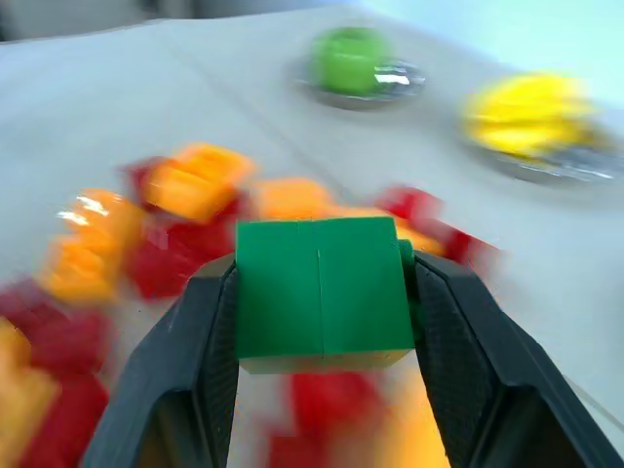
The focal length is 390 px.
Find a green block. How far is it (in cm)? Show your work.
Location: (322, 289)
Edges: (323, 219), (325, 357)
Apparent size = sqrt((325 - 323)**2 + (357 - 219)**2) = 138 px
Real size ~ 3.2 cm
Depth = focal length * real size / apparent size = 390 * 3.2 / 138 = 9.0 cm
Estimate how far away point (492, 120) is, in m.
0.358
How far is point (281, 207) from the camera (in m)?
0.246
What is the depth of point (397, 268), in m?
0.089
